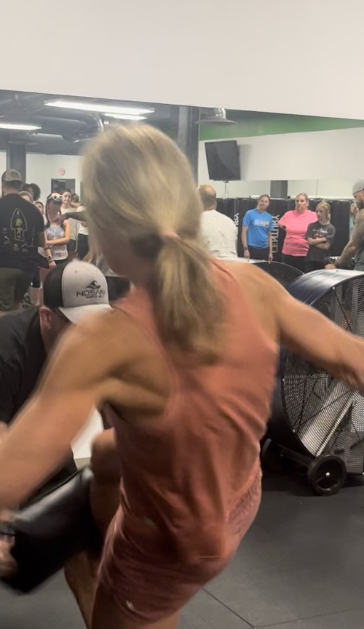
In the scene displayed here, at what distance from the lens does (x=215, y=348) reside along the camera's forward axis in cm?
128

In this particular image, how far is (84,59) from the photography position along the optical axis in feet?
13.5

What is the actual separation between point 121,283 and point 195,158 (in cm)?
89

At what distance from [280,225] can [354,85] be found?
90cm

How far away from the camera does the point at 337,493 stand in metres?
4.23

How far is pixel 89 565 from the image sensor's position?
222cm

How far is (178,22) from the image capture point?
14.1 feet

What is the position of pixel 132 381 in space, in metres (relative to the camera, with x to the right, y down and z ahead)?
(-0.07, 0.10, 1.23)

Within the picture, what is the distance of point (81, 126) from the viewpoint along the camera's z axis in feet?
13.5

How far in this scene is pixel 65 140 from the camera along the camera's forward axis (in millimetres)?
4056

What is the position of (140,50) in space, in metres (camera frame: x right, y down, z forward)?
(-0.21, -1.31, 4.22)

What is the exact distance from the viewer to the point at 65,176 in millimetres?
4027

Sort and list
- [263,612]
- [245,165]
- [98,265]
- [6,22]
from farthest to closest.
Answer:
1. [245,165]
2. [6,22]
3. [263,612]
4. [98,265]

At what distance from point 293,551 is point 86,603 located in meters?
1.44

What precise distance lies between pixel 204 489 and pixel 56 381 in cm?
33

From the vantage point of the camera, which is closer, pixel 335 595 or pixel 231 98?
pixel 335 595

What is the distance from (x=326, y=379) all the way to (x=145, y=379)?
293 cm

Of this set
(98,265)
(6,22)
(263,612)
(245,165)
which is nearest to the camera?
(98,265)

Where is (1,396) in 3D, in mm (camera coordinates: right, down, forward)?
(-485, 221, 2208)

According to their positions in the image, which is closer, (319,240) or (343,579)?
(343,579)

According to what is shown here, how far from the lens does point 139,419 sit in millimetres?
1269

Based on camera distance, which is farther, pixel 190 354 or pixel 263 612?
pixel 263 612

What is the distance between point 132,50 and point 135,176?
3.17m
